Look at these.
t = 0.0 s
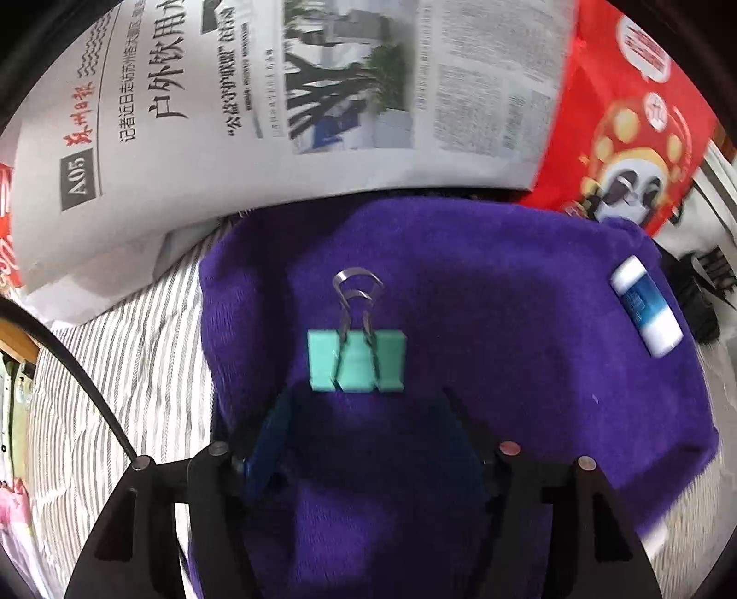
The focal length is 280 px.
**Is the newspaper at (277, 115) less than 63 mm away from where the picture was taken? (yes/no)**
No.

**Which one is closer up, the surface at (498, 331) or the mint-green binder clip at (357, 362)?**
mint-green binder clip at (357, 362)

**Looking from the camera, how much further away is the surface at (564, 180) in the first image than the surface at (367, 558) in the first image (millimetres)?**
55

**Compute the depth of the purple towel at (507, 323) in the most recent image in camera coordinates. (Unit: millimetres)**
146

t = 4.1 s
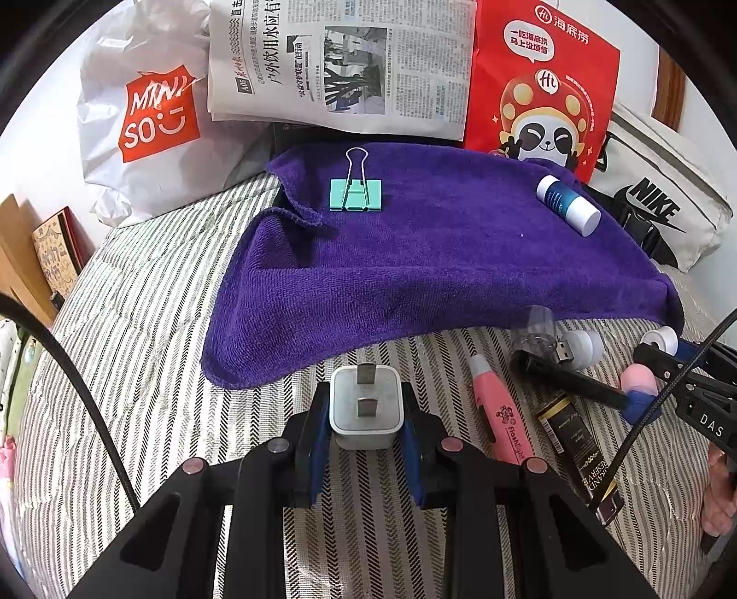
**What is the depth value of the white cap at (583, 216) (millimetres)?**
205

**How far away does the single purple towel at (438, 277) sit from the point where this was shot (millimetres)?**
124

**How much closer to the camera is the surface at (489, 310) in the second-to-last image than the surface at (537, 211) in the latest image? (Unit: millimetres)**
92

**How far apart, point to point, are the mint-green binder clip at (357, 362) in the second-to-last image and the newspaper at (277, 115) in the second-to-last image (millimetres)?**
114

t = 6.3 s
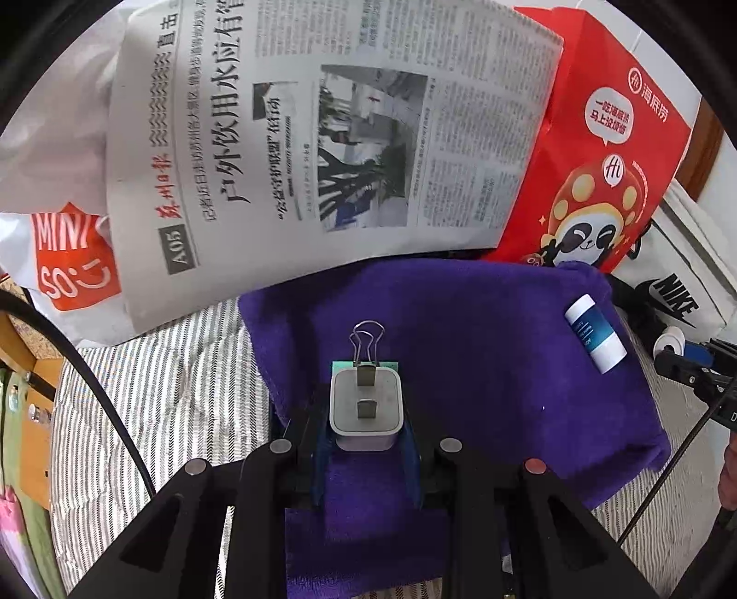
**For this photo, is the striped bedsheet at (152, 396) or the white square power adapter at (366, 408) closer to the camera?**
white square power adapter

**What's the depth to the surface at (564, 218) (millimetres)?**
198

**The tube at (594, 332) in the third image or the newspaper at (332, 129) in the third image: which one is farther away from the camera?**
tube

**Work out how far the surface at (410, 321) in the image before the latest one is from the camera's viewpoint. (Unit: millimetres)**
143

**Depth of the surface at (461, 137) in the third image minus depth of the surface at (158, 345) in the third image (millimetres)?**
-45

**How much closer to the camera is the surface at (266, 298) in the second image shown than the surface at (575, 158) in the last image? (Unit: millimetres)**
32

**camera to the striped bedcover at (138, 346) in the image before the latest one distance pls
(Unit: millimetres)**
139

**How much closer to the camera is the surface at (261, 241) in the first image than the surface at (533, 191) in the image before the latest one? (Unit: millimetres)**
130

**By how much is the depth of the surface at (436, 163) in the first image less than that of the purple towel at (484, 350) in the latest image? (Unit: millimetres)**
79

